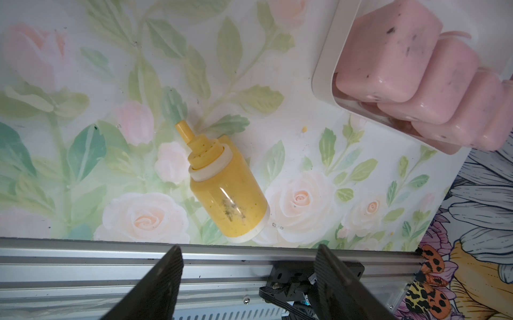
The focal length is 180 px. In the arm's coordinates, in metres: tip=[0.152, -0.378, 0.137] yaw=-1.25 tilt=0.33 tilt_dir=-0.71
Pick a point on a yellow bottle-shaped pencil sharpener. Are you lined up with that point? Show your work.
Yellow bottle-shaped pencil sharpener: pixel (225, 188)
Going straight down, the gripper lands at: (235, 211)
Gap right in the picture ≈ -0.006 m
Gap up in the picture ≈ 0.018 m
Picture right, in the arm's axes = (cos(yaw), sin(yaw)) = (cos(-1.25), sin(-1.25)) = (0.315, -0.949)
Picture up, in the arm's axes = (-sin(yaw), cos(yaw)) = (0.949, 0.315)
Move = gap right × picture right + gap up × picture up = -0.006 × (0.315, -0.949) + 0.018 × (0.949, 0.315) = (0.015, 0.011) m
New position = tip + move = (0.152, -0.378) + (0.015, 0.011) = (0.167, -0.367) m
Length of the move = √(0.015² + 0.011²) = 0.019 m
Lined up (within 0.02 m)? 0.019 < 0.02, so yes
